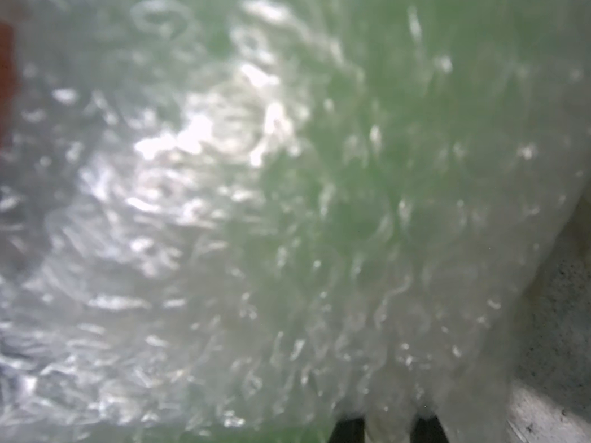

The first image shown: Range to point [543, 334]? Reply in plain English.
The distance from the camera to point [543, 334] is 3.8 in.
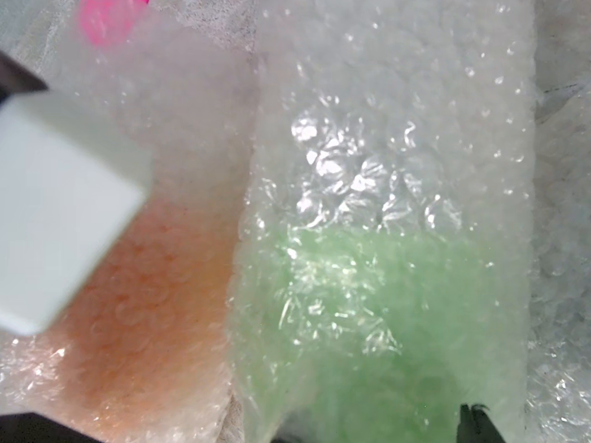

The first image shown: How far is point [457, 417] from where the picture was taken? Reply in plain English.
The distance between the lens and point [457, 417] is 4.4 in.
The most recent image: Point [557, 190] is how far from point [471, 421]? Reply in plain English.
A string stretched from point [471, 421] to point [557, 190] would measure 4.2 in.
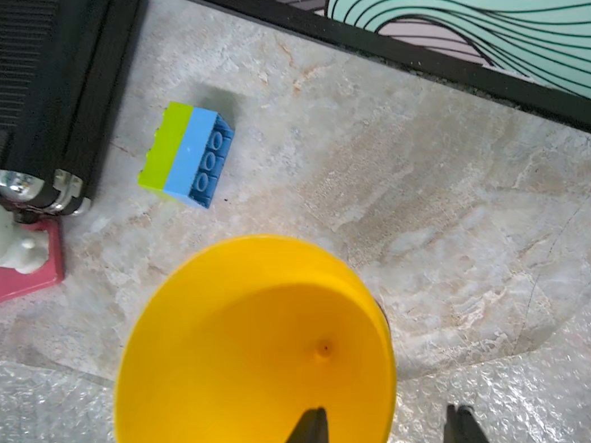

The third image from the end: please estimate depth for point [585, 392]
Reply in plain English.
Seen from the camera, point [585, 392] lies at a depth of 3.6 in.
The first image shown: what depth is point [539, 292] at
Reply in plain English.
The camera is separated from point [539, 292] by 3.8 in.
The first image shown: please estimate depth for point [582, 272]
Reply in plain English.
The scene depth at point [582, 272] is 3.5 in.
